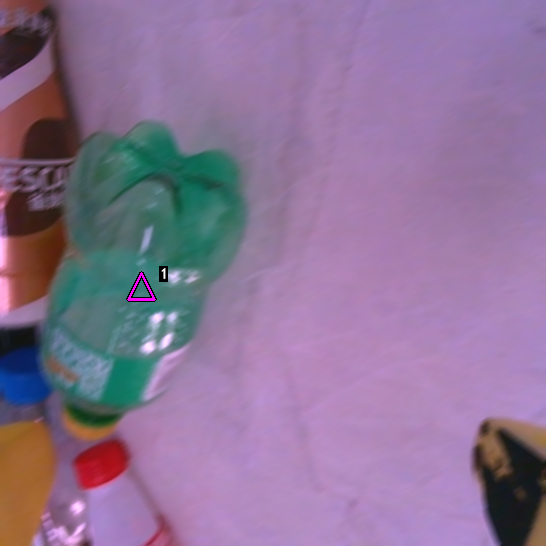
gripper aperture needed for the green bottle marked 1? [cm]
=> 5.3 centimetres
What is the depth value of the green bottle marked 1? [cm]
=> 15.1 centimetres
